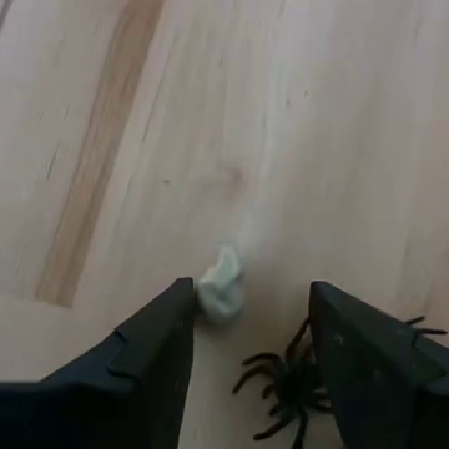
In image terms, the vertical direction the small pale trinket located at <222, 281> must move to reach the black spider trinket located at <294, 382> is down.
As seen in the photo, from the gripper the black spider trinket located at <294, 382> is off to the right.
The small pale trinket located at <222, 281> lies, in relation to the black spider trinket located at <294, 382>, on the left side of it in the image.
